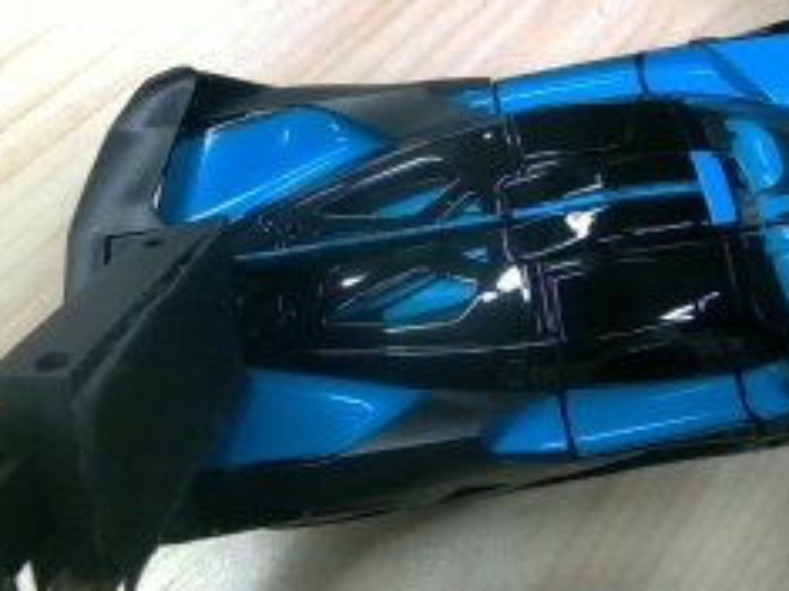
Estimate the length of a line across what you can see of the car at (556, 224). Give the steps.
Real span ≈ 5.6 cm
Edge pixels: (539, 76), (587, 476)
Apparent span = sqrt((587 - 539)^2 + (476 - 76)^2) = 403 px
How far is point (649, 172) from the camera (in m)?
0.096
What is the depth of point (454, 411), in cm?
8.7
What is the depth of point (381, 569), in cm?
11.6
